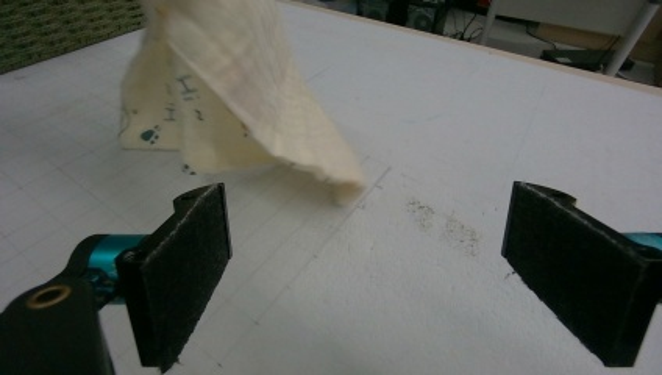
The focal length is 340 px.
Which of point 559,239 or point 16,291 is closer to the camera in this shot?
point 559,239

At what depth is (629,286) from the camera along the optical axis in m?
0.06

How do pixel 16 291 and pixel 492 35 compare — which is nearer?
pixel 16 291

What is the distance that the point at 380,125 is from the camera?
29.0 cm

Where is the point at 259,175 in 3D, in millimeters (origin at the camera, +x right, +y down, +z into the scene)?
(-50, -8, 241)

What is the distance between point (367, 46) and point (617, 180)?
28.9 centimetres

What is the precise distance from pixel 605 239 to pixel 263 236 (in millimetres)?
167

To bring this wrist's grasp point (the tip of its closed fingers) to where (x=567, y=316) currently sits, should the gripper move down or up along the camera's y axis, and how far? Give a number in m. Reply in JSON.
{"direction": "down", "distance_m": 0.023}

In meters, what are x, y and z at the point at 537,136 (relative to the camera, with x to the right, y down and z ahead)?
(0.173, -0.042, 0.282)

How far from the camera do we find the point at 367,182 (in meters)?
0.24

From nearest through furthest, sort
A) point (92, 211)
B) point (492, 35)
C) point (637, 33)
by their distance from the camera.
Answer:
point (92, 211) → point (637, 33) → point (492, 35)

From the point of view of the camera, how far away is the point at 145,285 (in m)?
0.06

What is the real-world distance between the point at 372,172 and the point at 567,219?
0.566 feet

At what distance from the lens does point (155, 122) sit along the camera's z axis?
0.858 ft

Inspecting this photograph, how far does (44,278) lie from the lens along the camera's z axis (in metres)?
0.18

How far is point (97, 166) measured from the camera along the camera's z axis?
246 millimetres

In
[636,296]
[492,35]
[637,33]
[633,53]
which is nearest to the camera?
[636,296]

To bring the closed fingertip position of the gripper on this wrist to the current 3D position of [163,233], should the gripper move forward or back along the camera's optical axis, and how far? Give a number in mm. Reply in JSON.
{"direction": "back", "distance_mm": 42}

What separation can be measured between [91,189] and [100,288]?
0.20 meters

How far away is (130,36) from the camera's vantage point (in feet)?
1.40

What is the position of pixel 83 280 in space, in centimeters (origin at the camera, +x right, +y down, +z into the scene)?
(-4.5, 1.7, 6.1)

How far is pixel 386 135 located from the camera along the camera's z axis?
0.28 m

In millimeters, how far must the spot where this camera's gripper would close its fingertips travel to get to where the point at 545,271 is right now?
55

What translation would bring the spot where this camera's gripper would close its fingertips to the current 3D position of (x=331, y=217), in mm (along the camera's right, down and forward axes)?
(-8, 13, 101)

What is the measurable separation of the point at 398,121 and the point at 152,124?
20.1 centimetres

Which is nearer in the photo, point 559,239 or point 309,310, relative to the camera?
point 559,239

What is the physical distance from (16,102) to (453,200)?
15.26 inches
